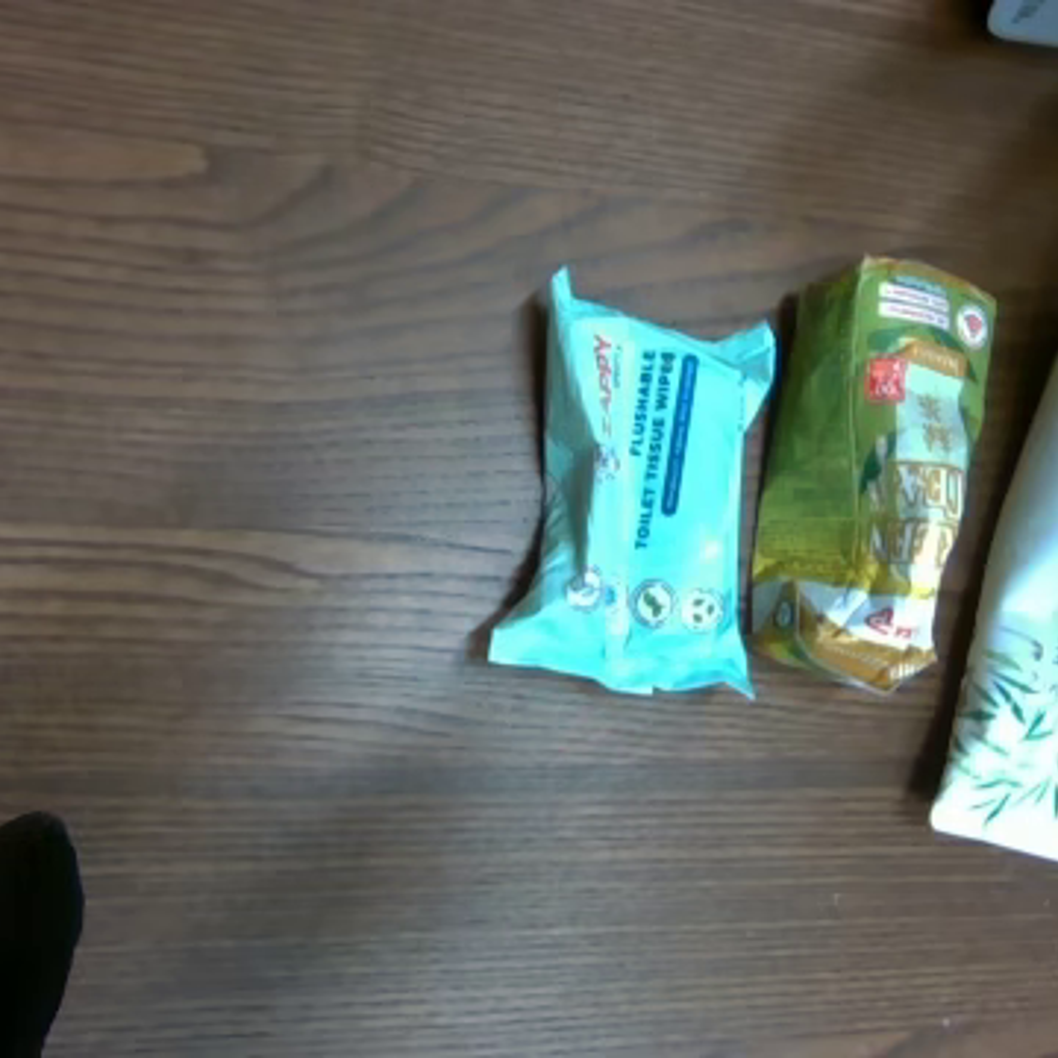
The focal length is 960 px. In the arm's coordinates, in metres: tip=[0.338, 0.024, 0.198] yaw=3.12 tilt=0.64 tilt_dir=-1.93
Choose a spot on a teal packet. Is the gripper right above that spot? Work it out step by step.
Teal packet: at (627, 618)
Where the gripper would land: (395, 735)
Offset right in the image ≈ 0.064 m
Offset up in the image ≈ 0.036 m
Image right, in the arm's axes = (cos(yaw), sin(yaw)) = (cos(3.12), sin(3.12)) = (-1.000, 0.022)
Image up, in the arm's axes = (-sin(yaw), cos(yaw)) = (-0.022, -1.000)
Move = offset right × image right + offset up × image up = 0.064 × (-1.000, 0.022) + 0.036 × (-0.022, -1.000) = (-0.065, -0.035) m
Target = tip + move = (0.338, 0.024) + (-0.065, -0.035) = (0.273, -0.011) m
Distance to move = √((-0.065)² + (-0.035)²) = 0.074 m
Lined up (within 0.02 m)? 0.074 ≥ 0.02, so no
